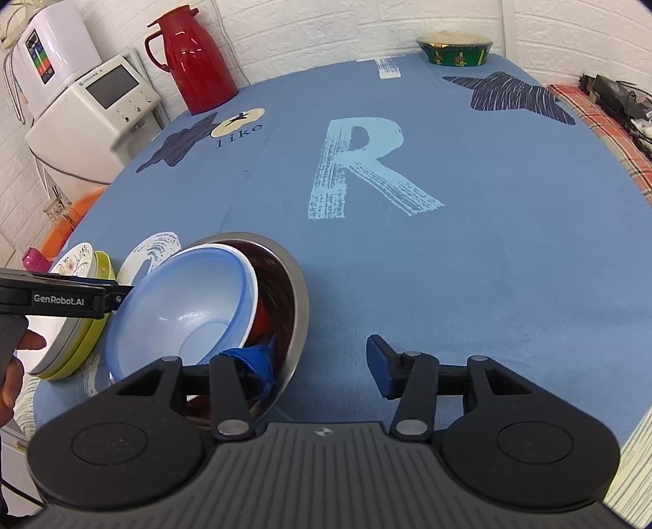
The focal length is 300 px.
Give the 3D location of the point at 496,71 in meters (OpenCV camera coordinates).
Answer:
(0.313, -0.356, 0.407)

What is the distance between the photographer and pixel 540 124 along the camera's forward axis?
271 mm

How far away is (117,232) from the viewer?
35.8 centimetres

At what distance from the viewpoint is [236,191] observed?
321 mm

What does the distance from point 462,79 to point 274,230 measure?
1.350 ft

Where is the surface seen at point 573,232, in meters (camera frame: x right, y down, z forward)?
(0.190, -0.025, 0.174)

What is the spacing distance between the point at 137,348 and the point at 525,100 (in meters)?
0.51

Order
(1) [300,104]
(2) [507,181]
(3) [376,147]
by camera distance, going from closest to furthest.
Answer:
(2) [507,181] → (3) [376,147] → (1) [300,104]

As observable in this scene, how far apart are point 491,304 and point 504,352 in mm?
32

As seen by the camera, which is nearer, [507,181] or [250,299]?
[250,299]

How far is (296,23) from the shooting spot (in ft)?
1.77

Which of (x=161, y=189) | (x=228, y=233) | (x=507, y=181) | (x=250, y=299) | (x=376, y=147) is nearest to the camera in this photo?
(x=250, y=299)

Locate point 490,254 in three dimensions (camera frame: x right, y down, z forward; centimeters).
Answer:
(11.3, -0.8, 18.7)

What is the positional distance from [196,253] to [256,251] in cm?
3.6

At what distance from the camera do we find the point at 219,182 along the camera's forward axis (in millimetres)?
348

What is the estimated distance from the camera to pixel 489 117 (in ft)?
0.98

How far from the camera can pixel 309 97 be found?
0.47m

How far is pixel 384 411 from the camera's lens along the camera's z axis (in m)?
0.14

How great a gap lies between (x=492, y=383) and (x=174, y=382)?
0.09 m

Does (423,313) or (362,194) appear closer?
(423,313)

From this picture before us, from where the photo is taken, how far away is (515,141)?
25.8cm

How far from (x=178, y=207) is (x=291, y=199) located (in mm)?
161

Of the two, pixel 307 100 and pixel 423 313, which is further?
pixel 307 100
